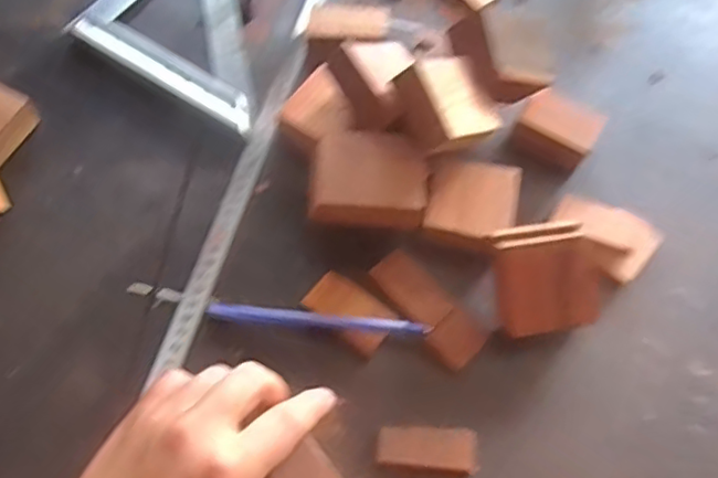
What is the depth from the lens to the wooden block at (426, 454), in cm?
39.0
